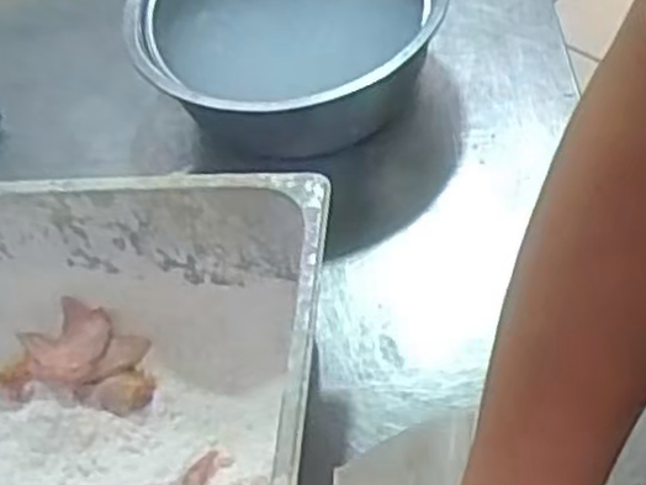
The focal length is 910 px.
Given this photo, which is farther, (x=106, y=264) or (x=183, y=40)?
(x=183, y=40)

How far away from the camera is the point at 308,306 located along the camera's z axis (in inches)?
24.57

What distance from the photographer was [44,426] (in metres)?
0.732

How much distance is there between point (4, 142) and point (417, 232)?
45.0 cm

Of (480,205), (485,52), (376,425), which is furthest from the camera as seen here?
(485,52)

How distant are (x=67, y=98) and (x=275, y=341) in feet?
1.361

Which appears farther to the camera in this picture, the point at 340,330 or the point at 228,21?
the point at 228,21

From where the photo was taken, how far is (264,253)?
758 mm

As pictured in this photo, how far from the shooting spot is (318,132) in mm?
884

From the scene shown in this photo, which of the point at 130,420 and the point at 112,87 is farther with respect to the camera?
the point at 112,87

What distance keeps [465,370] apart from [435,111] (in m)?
0.278

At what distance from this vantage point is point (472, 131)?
2.955 ft

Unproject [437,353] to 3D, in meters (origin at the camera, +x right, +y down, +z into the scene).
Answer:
(0.097, 0.094, 0.762)

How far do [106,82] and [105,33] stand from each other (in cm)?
8.0

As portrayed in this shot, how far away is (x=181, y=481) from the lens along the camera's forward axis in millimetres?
695

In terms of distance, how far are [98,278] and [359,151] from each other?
26.7cm

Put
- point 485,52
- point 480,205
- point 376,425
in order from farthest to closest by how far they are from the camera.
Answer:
point 485,52
point 480,205
point 376,425

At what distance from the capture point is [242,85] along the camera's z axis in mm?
881

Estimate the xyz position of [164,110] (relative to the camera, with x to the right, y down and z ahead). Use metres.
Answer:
(-0.163, -0.137, 0.962)

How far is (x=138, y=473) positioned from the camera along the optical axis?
0.708 metres

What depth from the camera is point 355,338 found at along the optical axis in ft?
2.571

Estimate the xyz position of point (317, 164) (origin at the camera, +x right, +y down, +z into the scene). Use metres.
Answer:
(-0.005, -0.075, 0.882)

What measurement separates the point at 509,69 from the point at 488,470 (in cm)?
64.3
